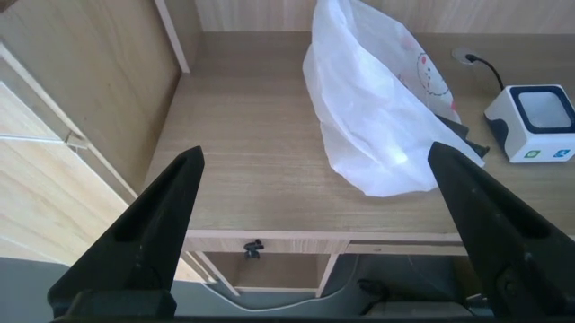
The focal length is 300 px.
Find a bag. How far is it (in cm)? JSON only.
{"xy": [377, 107], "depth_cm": 39.2}
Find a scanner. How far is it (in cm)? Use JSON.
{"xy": [535, 121], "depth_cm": 43.1}
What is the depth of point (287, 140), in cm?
48.5
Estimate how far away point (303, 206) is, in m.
0.42
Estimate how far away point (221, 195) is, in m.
0.43
